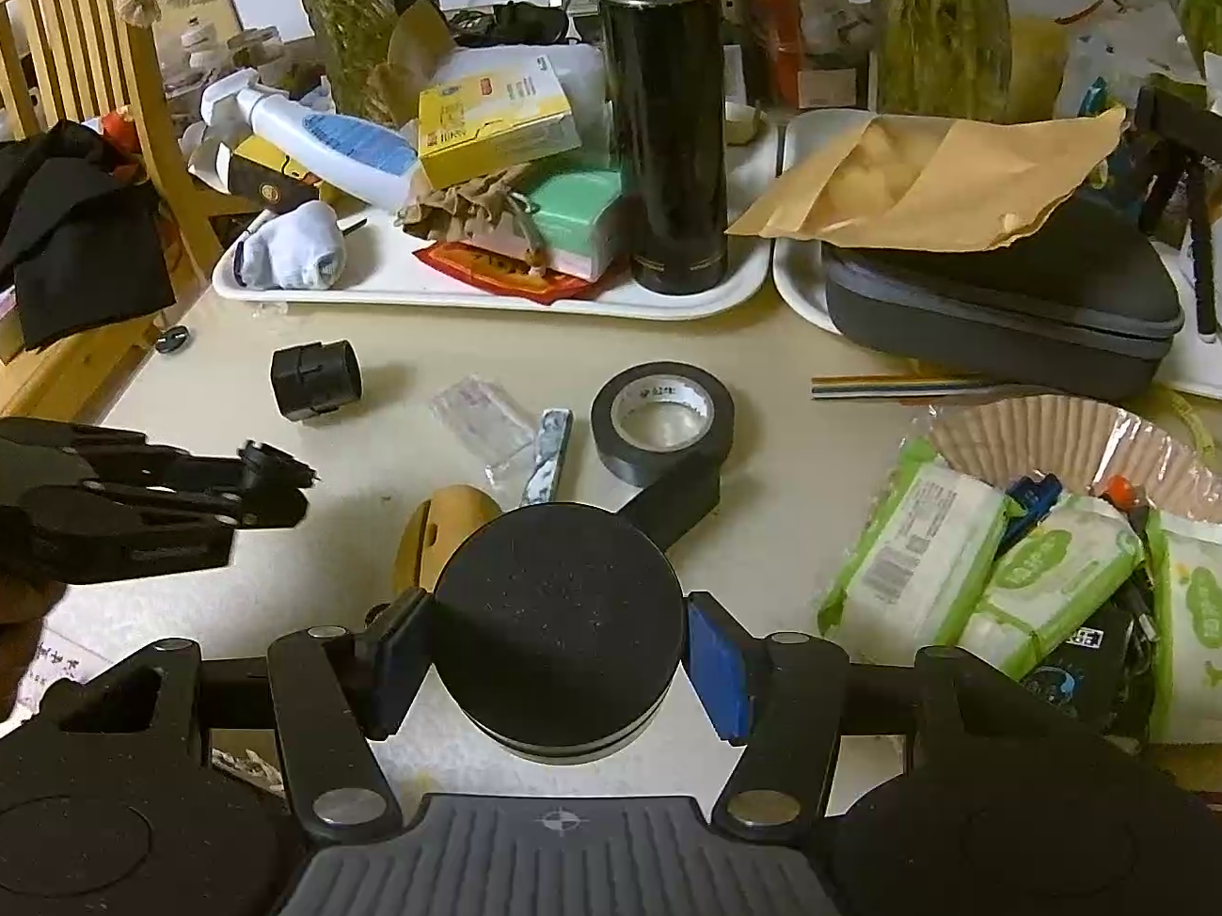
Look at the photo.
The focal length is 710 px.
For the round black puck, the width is 4.8cm.
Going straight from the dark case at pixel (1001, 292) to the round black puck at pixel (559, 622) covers 27.7cm.
